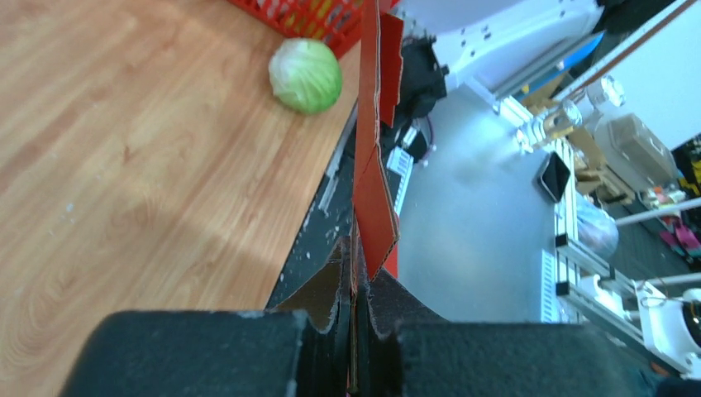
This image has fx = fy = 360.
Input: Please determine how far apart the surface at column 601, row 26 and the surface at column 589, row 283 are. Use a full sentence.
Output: The straight-line distance between the surface at column 601, row 26 and the surface at column 589, row 283 is 54.0 cm.
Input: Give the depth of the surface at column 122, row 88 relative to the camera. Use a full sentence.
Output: Relative to the camera, the surface at column 122, row 88 sits at a depth of 39.5 cm.
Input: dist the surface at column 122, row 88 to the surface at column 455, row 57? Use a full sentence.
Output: The surface at column 455, row 57 lies at a distance from the surface at column 122, row 88 of about 39.6 cm.
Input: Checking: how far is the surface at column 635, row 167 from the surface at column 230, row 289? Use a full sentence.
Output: The actual distance between the surface at column 635, row 167 and the surface at column 230, row 289 is close to 256.8 cm.
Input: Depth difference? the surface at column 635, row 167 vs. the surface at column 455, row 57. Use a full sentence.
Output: Compared with the surface at column 455, row 57, the surface at column 635, row 167 is farther from the lens by 170.3 cm.
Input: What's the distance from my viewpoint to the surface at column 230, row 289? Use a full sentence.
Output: The depth of the surface at column 230, row 289 is 38.3 cm.
